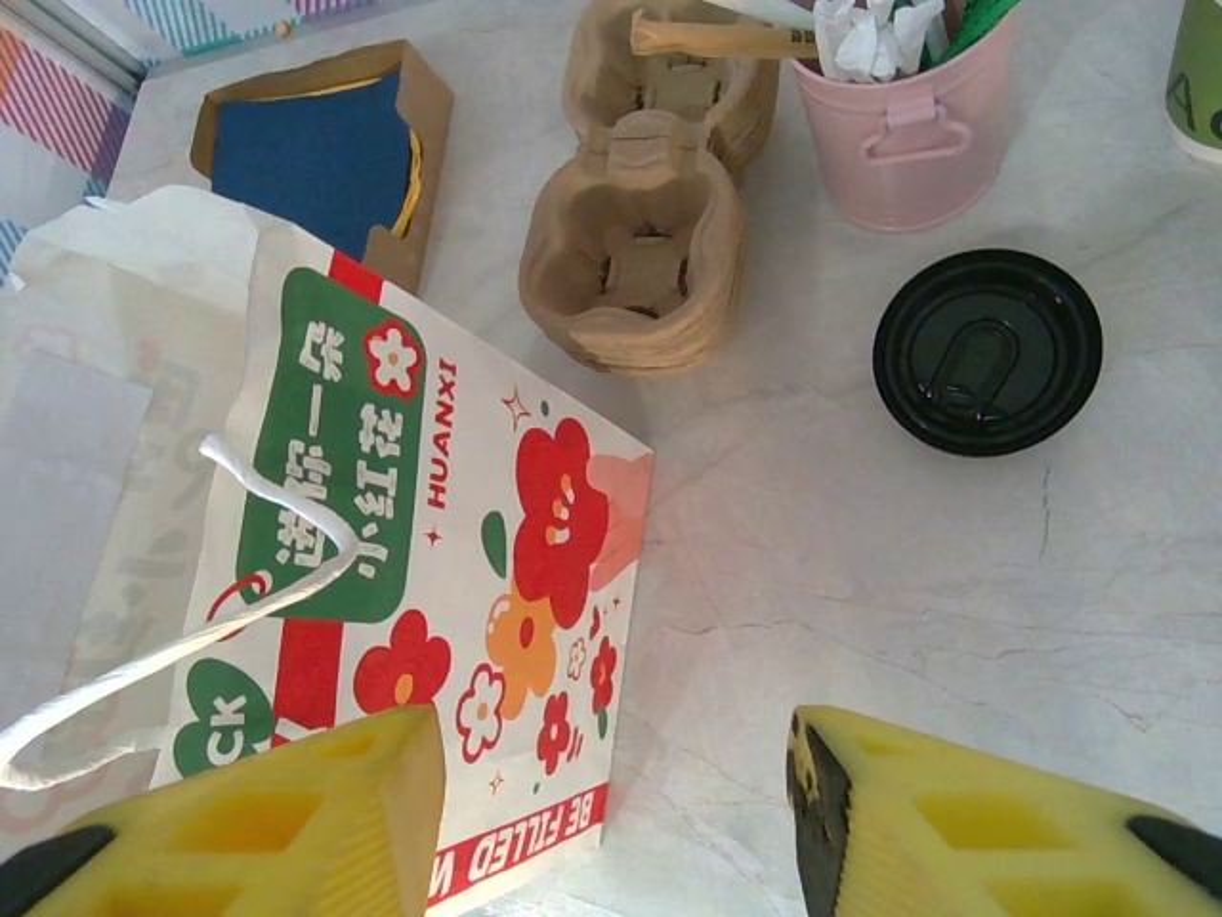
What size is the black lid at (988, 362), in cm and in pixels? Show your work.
True span ~ 8.9 cm
Endpoints: (988, 251), (988, 455)
Apparent span = 455 - 251 = 204 px
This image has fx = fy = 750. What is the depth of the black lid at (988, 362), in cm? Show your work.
Depth = focal length * true span / apparent span = 750 * 8.9 / 204 = 32.7 cm
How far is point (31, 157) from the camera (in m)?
0.74
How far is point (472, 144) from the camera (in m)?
0.55
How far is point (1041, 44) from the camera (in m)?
0.39
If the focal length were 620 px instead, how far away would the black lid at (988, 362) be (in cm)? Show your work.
Depth = focal length * true span / apparent span = 620 * 8.9 / 204 = 27.0 cm
